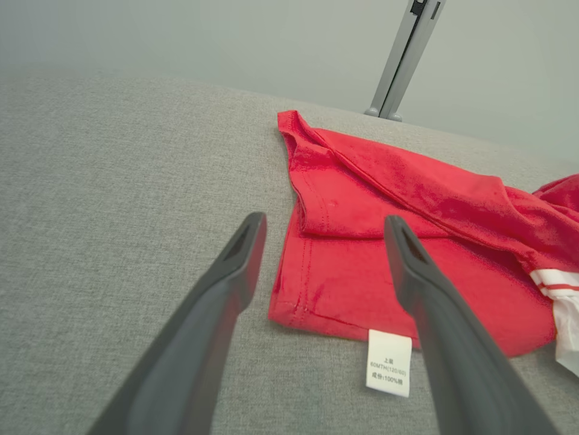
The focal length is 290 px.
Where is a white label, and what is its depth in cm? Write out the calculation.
Location: (389, 351)
Edge pixels: (367, 361), (409, 364)
Size in pixels = √((409 − 367)² + (364 − 361)²) = 42 px
Physical size ≈ 2.5 cm
Depth = focal length × physical size ÷ size in pixels = 290 × 2.5 ÷ 42 = 17.3 cm
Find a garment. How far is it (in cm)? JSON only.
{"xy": [505, 236], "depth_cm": 23.0}
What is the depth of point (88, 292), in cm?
15.9
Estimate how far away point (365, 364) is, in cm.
16.8
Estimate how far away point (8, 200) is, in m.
0.186
